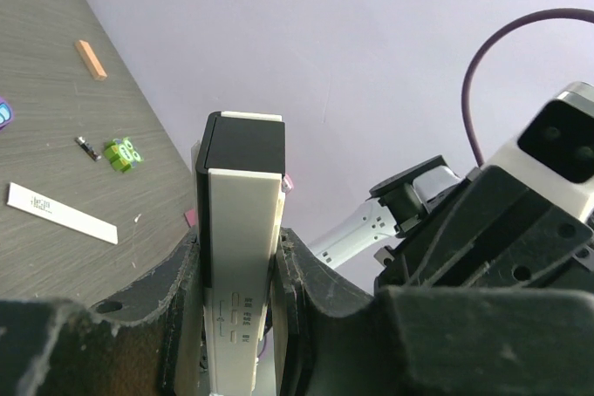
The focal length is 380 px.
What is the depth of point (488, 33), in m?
0.729
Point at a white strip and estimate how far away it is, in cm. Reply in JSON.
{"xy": [30, 201], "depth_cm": 41.4}
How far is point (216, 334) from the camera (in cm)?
14.2
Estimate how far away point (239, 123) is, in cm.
10.9
